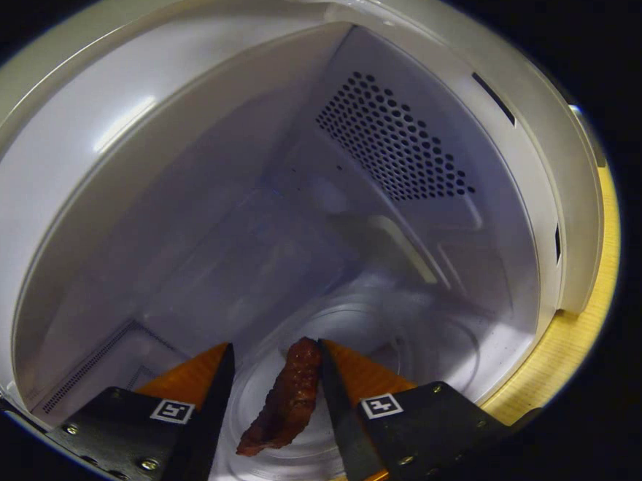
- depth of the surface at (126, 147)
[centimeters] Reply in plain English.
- The distance between the lens and the surface at (126, 147) is 5.0 centimetres.
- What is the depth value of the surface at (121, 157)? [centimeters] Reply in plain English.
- The surface at (121, 157) lies at roughly 5.1 centimetres from the camera.
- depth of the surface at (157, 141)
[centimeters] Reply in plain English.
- The camera sees the surface at (157, 141) at a depth of 6.1 centimetres.
